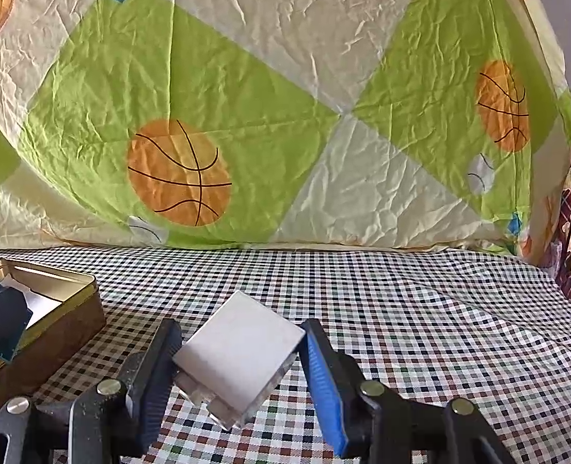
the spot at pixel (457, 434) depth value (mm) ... 56
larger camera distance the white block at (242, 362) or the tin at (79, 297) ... tin
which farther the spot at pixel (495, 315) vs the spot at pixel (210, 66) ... spot at pixel (210, 66)
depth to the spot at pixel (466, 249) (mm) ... 488
